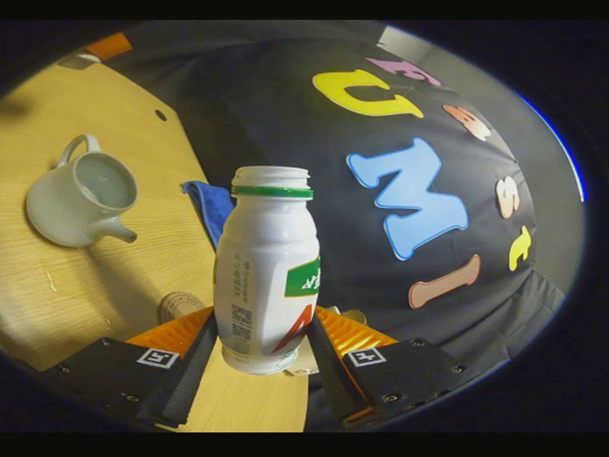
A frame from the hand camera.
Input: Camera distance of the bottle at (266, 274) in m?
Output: ~0.088 m
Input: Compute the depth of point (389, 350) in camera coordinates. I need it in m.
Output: ~0.072 m
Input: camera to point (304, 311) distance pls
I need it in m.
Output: ~0.106 m
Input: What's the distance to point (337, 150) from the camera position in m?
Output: ~0.455 m
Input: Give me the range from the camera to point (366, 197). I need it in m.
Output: ~0.478 m
